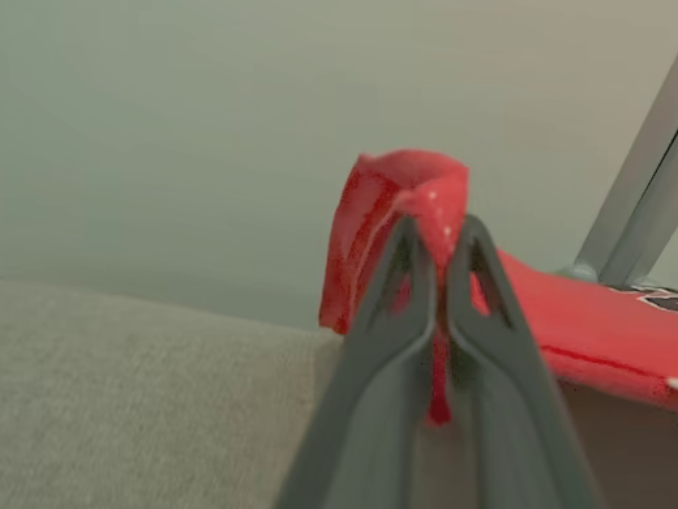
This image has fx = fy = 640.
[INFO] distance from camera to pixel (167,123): 21.0 inches
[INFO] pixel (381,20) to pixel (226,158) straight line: 7.1 inches
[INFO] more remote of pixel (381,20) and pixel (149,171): Pixel (149,171)
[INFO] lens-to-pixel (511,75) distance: 18.3 inches
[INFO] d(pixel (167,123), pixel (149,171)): 2.1 inches
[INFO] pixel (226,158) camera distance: 21.5 inches
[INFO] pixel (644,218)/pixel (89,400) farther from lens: Pixel (644,218)
